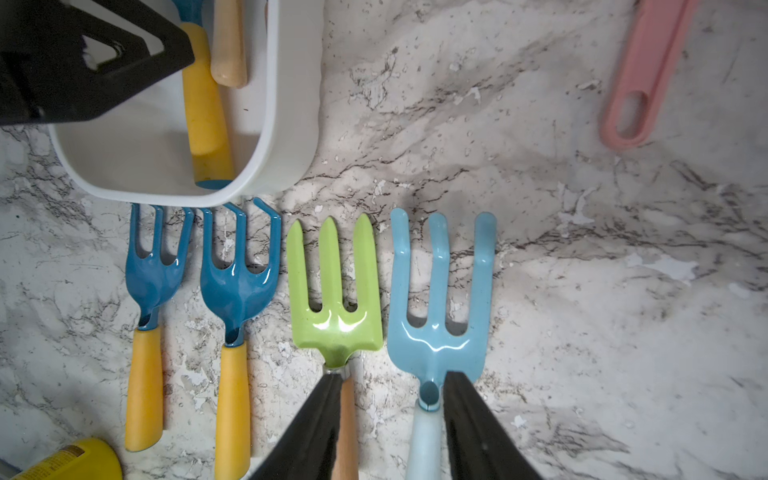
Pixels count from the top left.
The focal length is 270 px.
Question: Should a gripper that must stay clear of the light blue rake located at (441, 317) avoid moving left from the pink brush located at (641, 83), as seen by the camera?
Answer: yes

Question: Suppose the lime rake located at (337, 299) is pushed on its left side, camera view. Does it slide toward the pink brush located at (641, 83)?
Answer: yes

